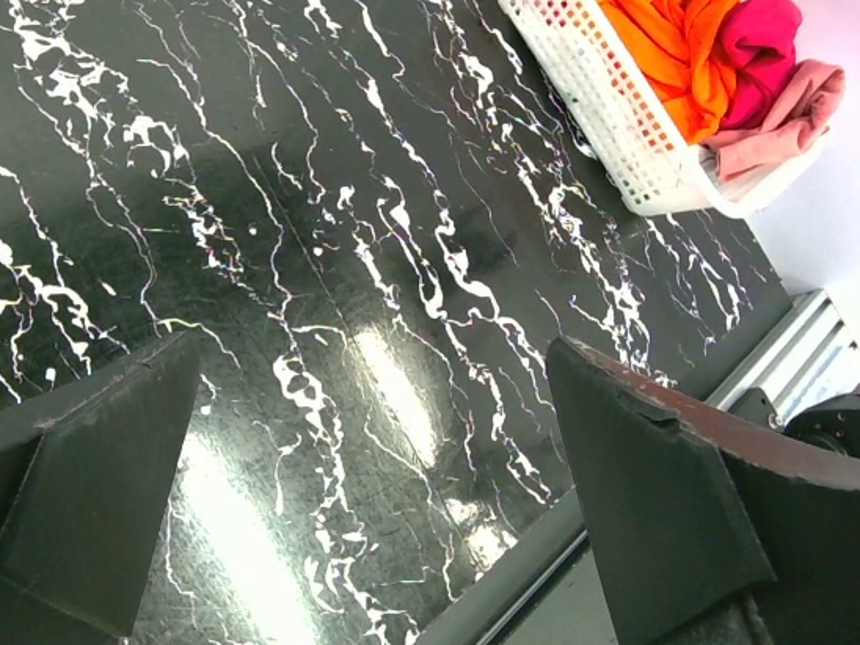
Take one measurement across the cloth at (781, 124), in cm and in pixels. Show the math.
True span ≈ 13.6 cm
Edges: (719, 176), (843, 74)
Apparent span = √((843 - 719)² + (176 - 74)²) = 161 px
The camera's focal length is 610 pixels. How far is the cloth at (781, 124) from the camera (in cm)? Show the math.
Depth = focal length · true span / apparent span = 610 · 13.6 / 161 = 51.5 cm
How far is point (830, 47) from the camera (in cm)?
62.7
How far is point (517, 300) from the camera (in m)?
0.51
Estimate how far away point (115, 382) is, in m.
0.11
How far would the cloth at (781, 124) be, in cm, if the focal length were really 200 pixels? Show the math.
Depth = focal length · true span / apparent span = 200 · 13.6 / 161 = 16.9 cm
